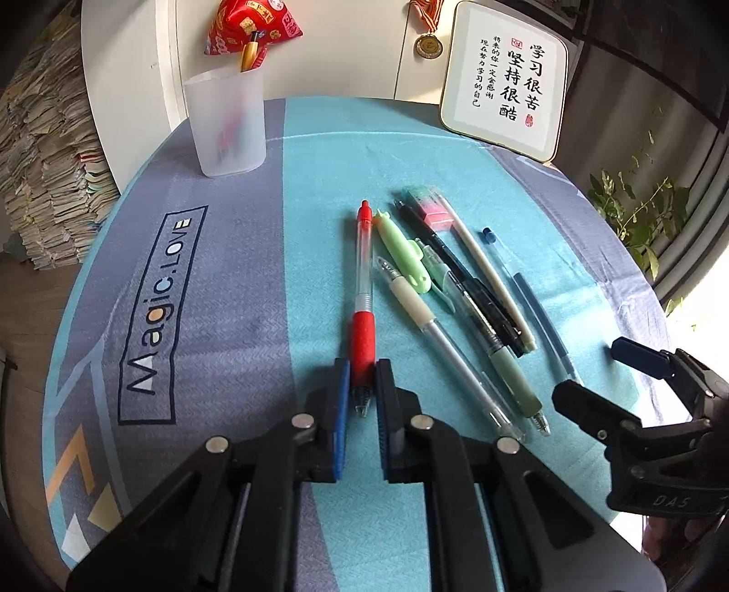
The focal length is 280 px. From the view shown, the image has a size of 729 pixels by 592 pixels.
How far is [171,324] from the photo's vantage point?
12.7cm

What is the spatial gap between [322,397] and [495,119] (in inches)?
16.08

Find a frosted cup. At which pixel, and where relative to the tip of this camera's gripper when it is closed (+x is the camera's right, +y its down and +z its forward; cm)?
(226, 127), offset (-11.4, -17.3, 4.6)

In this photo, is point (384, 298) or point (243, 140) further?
point (243, 140)

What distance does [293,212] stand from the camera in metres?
0.189

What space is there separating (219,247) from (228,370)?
0.280ft

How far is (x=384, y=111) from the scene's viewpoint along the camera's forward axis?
0.341 meters

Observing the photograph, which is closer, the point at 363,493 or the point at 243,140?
the point at 363,493

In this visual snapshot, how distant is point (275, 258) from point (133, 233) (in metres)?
0.135

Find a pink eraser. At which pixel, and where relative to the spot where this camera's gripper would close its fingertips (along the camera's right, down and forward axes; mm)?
[433,207], offset (49, -100, 63)

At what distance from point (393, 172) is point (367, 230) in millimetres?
97

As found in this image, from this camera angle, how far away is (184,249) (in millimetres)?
158

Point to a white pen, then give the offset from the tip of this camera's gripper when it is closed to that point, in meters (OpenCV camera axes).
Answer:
(487, 273), offset (0.079, -0.051, 0.039)

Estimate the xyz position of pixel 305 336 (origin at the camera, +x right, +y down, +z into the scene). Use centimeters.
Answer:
(-3.0, 1.9, 13.5)

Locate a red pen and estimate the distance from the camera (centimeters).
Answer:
[363, 273], 15.8 centimeters

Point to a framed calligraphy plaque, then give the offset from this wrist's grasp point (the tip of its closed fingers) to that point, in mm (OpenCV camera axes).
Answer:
(506, 82), offset (201, -343, 142)

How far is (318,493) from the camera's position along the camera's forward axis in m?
0.095

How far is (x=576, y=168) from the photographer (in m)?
0.637

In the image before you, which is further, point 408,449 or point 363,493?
point 363,493

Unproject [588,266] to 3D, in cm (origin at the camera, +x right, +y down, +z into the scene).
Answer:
(20.9, -2.9, 20.0)

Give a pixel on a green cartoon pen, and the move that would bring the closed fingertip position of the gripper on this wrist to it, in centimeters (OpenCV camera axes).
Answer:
(401, 251), offset (2.1, -6.2, 3.1)

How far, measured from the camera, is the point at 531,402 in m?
0.117

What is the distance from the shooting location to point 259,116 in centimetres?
19.2
